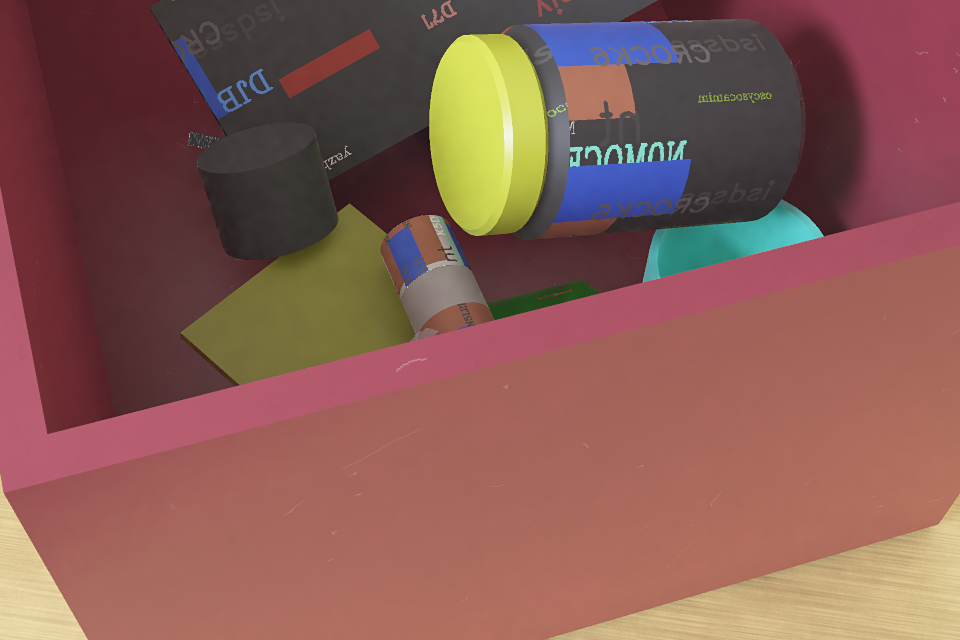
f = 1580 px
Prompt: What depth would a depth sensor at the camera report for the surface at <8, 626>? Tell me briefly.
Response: It's roughly 0.572 m from the lens.

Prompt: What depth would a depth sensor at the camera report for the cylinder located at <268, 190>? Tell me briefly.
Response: It's roughly 0.533 m from the lens.

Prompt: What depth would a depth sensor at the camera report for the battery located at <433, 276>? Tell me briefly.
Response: It's roughly 0.523 m from the lens.

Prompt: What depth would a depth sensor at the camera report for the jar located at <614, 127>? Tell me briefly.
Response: It's roughly 0.491 m from the lens.

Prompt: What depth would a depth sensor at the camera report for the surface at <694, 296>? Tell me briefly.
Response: It's roughly 0.388 m from the lens.

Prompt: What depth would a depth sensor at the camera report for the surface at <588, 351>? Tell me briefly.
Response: It's roughly 0.386 m from the lens.

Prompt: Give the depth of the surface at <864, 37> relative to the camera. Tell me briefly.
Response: Close to 0.531 m.

